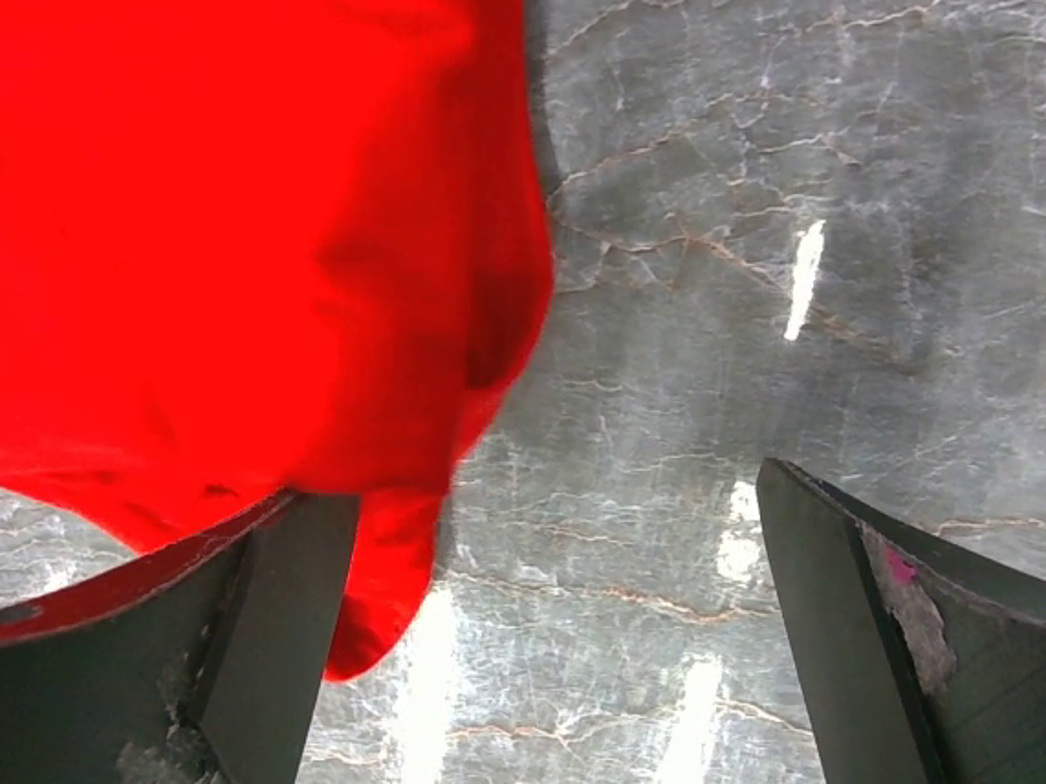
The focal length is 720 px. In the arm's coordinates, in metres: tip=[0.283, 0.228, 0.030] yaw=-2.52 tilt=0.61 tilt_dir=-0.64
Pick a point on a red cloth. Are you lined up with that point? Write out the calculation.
Red cloth: pixel (266, 242)
Where the gripper would land, going straight down: (574, 444)
Gap right in the picture: about -0.062 m
Gap up in the picture: about 0.048 m
Picture right, in the arm's axes = (cos(yaw), sin(yaw)) = (cos(-2.52), sin(-2.52)) = (-0.813, -0.582)
Picture up, in the arm's axes = (-sin(yaw), cos(yaw)) = (0.582, -0.813)
Move = gap right * picture right + gap up * picture up = -0.062 * (-0.813, -0.582) + 0.048 * (0.582, -0.813) = (0.078, -0.003) m
Goal = tip + move = (0.283, 0.228) + (0.078, -0.003) = (0.361, 0.225) m
Length of the move = sqrt(0.078^2 + (-0.003)^2) = 0.078 m
Lined up (within 0.02 m)? 0.078 >= 0.02, so no
